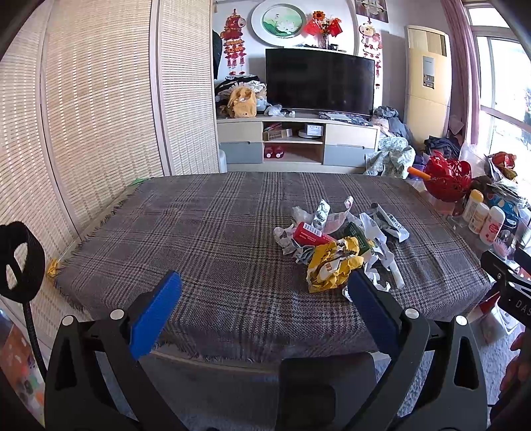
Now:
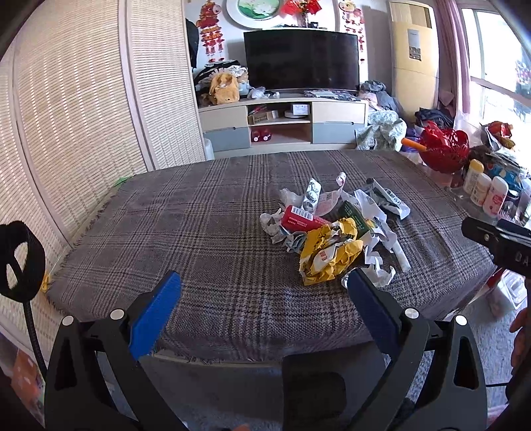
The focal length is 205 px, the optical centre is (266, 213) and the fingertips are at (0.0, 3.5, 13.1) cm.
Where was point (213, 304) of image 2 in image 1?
[227, 302]
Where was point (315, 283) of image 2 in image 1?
[319, 291]
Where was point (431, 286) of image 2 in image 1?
[422, 302]
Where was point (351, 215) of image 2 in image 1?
[355, 235]
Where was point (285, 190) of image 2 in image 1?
[297, 207]
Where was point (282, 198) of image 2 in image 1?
[294, 214]
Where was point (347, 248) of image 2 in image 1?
[350, 262]
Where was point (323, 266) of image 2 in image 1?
[327, 275]
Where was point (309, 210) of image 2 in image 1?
[318, 227]
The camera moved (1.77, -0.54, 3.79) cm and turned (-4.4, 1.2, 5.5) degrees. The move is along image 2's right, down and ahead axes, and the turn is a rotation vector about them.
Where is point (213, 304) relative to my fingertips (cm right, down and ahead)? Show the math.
Same point in image 1: (227, 302)
Lens distortion: too large to triangulate
Depth by eye ≈ 24.0 cm
Right of the camera ≈ -6.8 cm
Down from the camera ≈ 11.8 cm
Offset = (right, down, depth) − fingertips = (-6.8, 11.8, 24.0) − (0.0, 3.5, 13.1) = (-6.8, 8.3, 10.9) cm
Would the fingertips close on that exact spot? no
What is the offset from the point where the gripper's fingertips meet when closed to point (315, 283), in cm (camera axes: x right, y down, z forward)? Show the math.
Same point in image 1: (319, 291)
Lens distortion: too large to triangulate
Depth by eye ≈ 25.4 cm
Right of the camera ≈ 6.4 cm
Down from the camera ≈ 9.3 cm
Offset = (right, down, depth) − fingertips = (6.4, 9.3, 25.4) − (0.0, 3.5, 13.1) = (6.4, 5.8, 12.3) cm
Would the fingertips close on that exact spot? no
